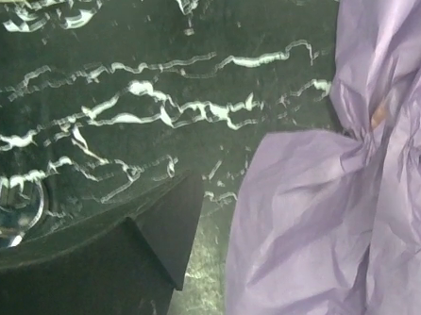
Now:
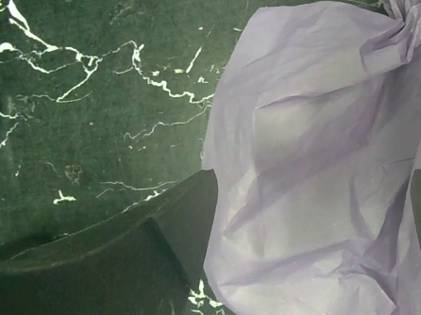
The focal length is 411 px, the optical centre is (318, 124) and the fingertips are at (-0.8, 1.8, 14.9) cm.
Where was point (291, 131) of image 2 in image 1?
[296, 210]
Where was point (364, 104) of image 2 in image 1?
[341, 193]
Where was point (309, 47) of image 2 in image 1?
[307, 156]
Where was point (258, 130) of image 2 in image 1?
[276, 209]
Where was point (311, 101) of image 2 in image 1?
[309, 190]
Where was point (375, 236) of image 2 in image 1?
[351, 285]
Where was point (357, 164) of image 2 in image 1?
[336, 236]
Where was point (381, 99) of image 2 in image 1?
[350, 191]
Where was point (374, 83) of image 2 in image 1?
[347, 178]
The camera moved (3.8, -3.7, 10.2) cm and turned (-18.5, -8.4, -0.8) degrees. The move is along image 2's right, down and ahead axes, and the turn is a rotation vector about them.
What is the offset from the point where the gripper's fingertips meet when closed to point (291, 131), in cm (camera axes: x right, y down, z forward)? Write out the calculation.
Match in image 1: (296, 210)
Lens distortion: small
Corrected for the turn = (296, 210) rotated by (18.5, 8.4, 0.8) degrees = (357, 76)
Parallax in x = 357 - 291 = 66 px
Pixels from centre = 357 - 318 = 39 px
Depth = (focal length * move right - pixels from centre * move ahead) / parallax = (411 * 3.8 - 39 * 10.2) / 66 = (1561.8 - 397.8) / 66 = 1164 / 66 = 17.6 cm
Right of the camera = (x - centre x) * depth / focal length = (291 - 318) * 17.6 / 411 = -1.2 cm
Down from the camera = (y - centre y) * depth / focal length = (131 - 124) * 17.6 / 411 = 0.3 cm
From the fingertips = (right, down, depth) - fingertips = (-1.2, 0.3, 17.6) - (-0.8, 1.8, 14.9) = (-0.4, -1.5, 2.7) cm
Between the fingers? no
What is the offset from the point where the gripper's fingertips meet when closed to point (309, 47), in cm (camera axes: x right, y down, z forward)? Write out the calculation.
Match in image 1: (307, 156)
Lens distortion: small
Corrected for the turn = (307, 156) rotated by (18.5, 8.4, 0.8) degrees = (369, 21)
Parallax in x = 369 - 309 = 60 px
Pixels from centre = 369 - 318 = 51 px
Depth = (focal length * move right - pixels from centre * move ahead) / parallax = (411 * 3.8 - 51 * 10.2) / 60 = (1561.8 - 520.2) / 60 = 1041.6 / 60 = 17.4 cm
Right of the camera = (x - centre x) * depth / focal length = (309 - 318) * 17.4 / 411 = -0.4 cm
Down from the camera = (y - centre y) * depth / focal length = (47 - 124) * 17.4 / 411 = -3.3 cm
From the fingertips = (right, down, depth) - fingertips = (-0.4, -3.3, 17.4) - (-0.8, 1.8, 14.9) = (0.4, -5.1, 2.5) cm
Between the fingers? no
